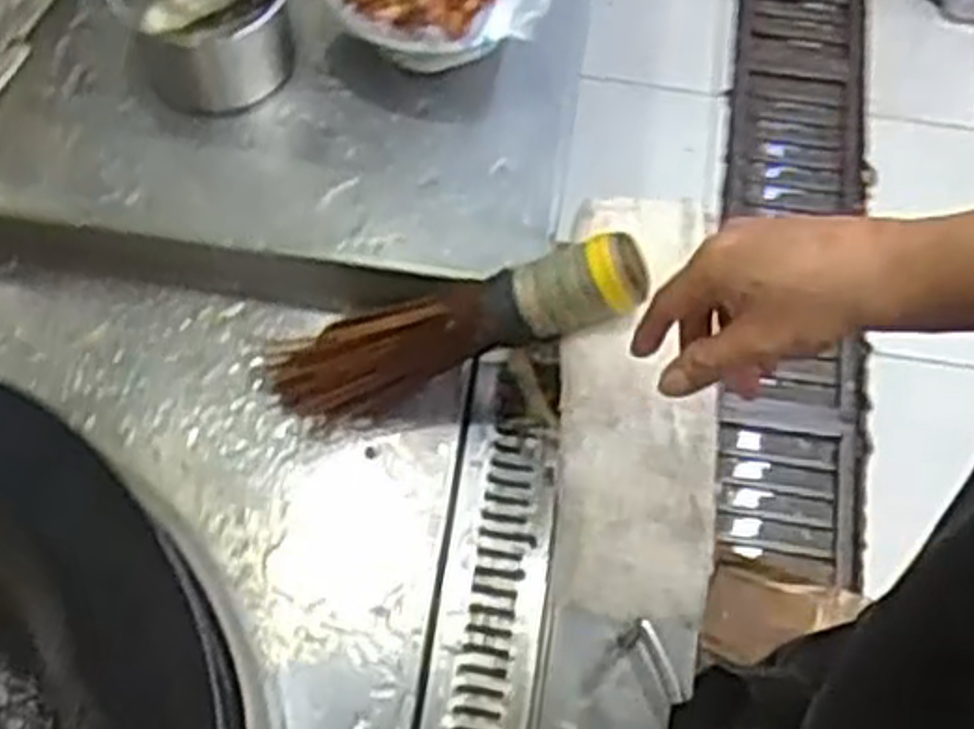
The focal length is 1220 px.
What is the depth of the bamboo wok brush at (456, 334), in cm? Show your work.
Edge pixels: (273, 395), (647, 268)
True span across the line of sight ≈ 25.8 cm
Span in pixels = √((647 - 273)² + (395 - 268)²) = 395 px
Depth = focal length · true span / span in pixels = 1220 · 25.8 / 395 = 79.7 cm
